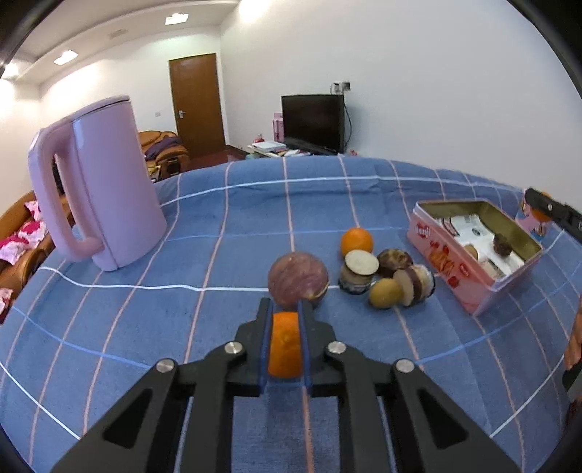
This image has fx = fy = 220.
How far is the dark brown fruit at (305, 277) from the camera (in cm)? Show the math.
Actual span: about 4.8 cm
Edge pixels: (269, 289), (326, 271)
Span in pixels = sqrt((326 - 269)^2 + (289 - 271)^2) = 60 px
Distance = focal length * actual span / span in pixels = 220 * 4.8 / 60 = 17.6 cm
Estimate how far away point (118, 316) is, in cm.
17.3
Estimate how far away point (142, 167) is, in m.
0.24
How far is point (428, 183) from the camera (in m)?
0.31
